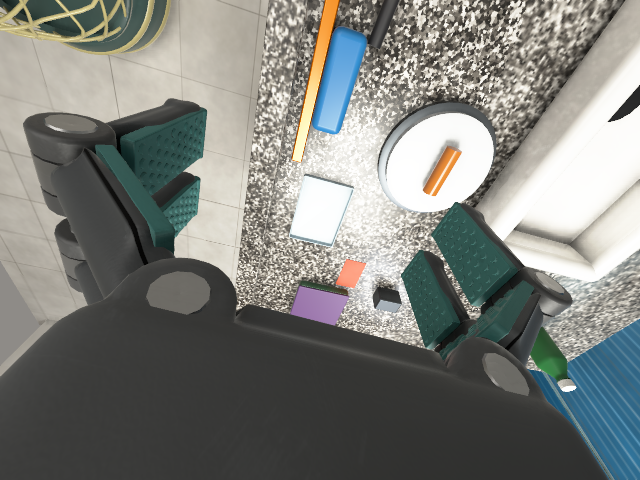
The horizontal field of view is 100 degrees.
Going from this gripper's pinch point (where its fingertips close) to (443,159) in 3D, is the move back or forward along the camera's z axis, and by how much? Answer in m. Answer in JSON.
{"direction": "forward", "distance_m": 0.302}

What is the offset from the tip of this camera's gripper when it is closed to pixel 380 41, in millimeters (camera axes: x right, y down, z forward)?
(83, -259, 241)

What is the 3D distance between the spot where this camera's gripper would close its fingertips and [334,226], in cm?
44.9

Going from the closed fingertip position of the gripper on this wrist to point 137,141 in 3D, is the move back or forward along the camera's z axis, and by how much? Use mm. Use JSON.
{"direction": "back", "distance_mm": 60}

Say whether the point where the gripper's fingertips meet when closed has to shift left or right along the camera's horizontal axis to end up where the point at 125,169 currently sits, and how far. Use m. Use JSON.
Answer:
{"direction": "left", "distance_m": 0.043}

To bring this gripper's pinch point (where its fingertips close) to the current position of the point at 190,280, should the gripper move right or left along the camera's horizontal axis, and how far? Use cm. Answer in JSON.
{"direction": "left", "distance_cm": 2.0}

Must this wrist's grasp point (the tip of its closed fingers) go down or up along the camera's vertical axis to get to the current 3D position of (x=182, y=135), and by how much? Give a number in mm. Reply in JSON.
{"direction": "up", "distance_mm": 19}

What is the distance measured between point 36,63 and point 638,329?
3636 mm

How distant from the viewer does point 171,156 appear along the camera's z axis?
8.8 centimetres

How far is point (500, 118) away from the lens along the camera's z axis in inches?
17.30

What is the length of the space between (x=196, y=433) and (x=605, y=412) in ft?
9.514

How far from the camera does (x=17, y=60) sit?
3.780 ft

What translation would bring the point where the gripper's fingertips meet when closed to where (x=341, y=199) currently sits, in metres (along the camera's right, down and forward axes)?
(0.042, -0.065, 0.408)

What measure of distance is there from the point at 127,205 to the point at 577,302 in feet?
3.196

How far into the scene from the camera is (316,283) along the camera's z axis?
682mm

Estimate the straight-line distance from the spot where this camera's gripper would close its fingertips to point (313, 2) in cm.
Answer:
38.4

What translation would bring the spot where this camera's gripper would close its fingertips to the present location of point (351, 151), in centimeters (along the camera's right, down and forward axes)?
(5.6, -14.3, 35.2)

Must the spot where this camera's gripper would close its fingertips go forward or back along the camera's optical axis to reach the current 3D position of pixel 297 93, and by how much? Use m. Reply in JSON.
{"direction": "forward", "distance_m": 0.299}

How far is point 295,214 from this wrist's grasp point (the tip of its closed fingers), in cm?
43.7

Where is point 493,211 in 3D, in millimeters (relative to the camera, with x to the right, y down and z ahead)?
(310, -51, 477)
